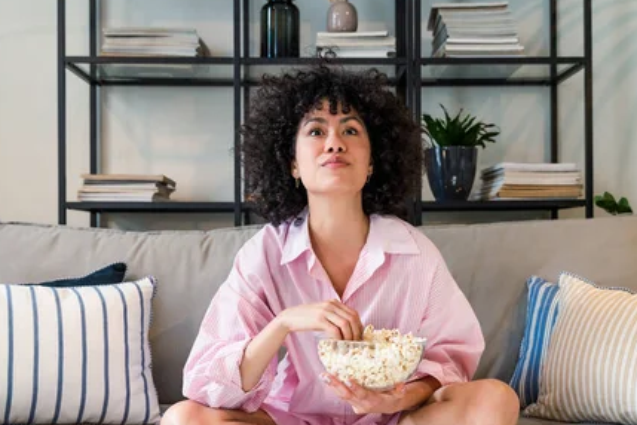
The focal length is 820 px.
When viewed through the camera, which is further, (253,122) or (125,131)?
(125,131)

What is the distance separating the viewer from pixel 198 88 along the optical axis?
2.82 metres

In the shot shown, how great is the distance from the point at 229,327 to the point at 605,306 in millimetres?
788

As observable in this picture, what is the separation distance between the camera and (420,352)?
51.1 inches

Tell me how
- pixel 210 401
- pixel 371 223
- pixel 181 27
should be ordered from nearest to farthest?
pixel 210 401
pixel 371 223
pixel 181 27

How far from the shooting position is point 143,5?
9.23ft

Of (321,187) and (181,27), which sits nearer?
(321,187)

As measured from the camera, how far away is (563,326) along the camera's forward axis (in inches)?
68.7

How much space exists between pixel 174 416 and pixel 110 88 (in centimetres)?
162

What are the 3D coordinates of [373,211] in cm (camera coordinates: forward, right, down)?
(189, 13, 0)

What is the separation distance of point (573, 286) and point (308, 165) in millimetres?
658

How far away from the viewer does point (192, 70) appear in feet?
8.83

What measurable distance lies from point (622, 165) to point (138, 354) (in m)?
1.82

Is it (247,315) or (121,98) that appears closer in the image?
(247,315)

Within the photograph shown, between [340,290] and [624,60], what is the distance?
64.1 inches

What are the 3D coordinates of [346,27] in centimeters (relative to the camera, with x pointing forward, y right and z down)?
(257, 9, -58)

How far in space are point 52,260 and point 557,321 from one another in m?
1.18

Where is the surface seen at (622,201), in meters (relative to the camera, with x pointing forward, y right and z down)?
(2.53, 0.95, -0.03)

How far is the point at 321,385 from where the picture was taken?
164 cm

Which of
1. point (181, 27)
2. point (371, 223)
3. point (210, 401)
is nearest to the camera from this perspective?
point (210, 401)

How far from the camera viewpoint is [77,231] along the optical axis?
6.72ft

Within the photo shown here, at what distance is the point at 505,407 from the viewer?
1.37 metres

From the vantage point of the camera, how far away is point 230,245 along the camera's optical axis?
6.57 feet
